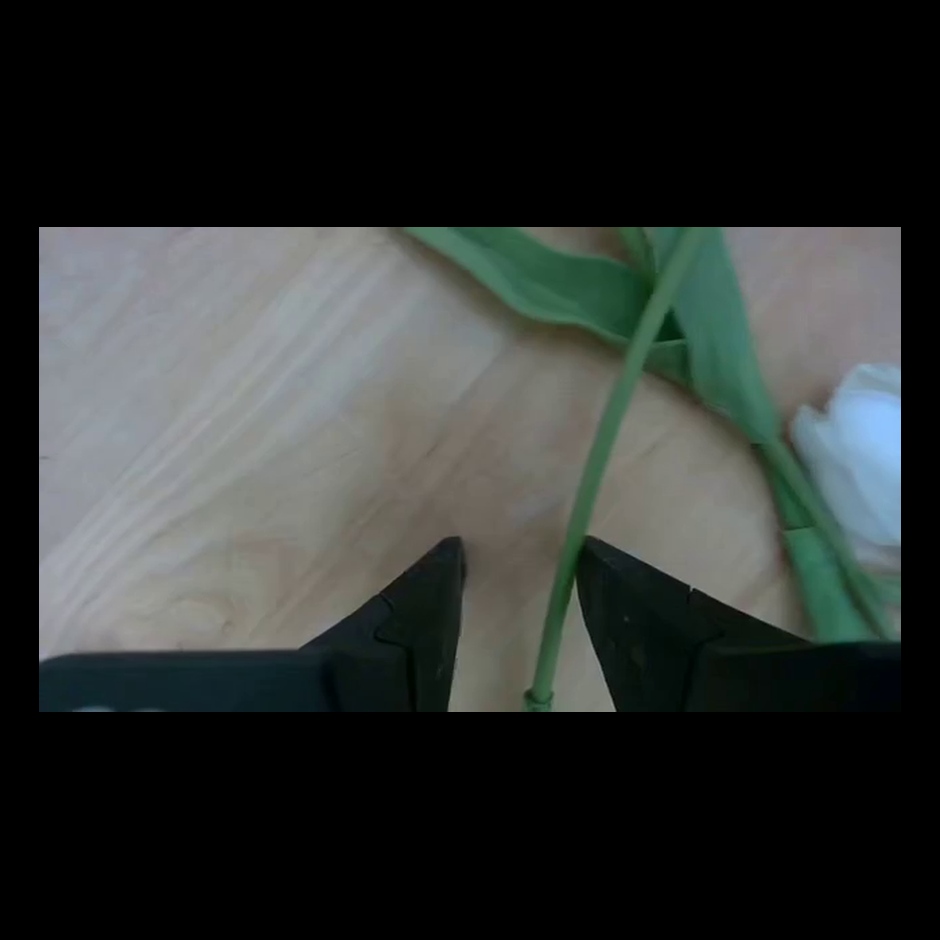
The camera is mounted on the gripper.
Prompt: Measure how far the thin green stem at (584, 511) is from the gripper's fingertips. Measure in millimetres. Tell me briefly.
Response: approx 21 mm

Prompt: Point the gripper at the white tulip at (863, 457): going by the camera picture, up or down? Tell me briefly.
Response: Up in the wrist-cam view.

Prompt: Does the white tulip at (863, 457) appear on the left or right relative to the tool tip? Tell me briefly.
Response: Hmm, right.

